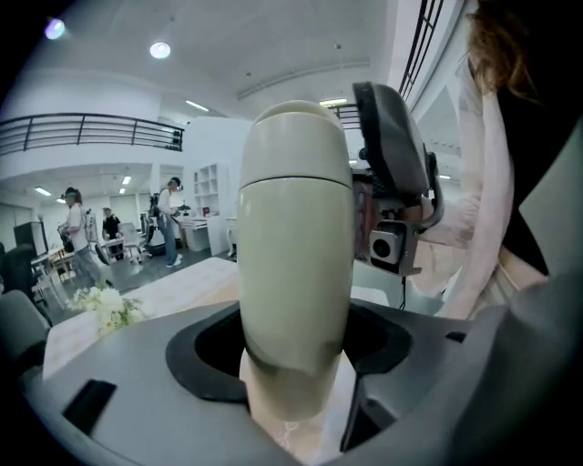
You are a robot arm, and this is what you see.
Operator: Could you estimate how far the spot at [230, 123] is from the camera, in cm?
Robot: The camera is 239.7 centimetres from the spot at [230, 123].
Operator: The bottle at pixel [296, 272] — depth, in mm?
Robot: Approximately 103 millimetres.
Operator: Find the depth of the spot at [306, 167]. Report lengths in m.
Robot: The spot at [306, 167] sits about 0.105 metres away.
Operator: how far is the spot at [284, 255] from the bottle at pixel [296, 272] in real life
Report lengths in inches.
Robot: Approximately 0.6 inches.
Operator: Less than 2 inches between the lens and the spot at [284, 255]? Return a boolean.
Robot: False
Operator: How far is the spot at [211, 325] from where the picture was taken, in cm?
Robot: Looks like 10.7 centimetres.
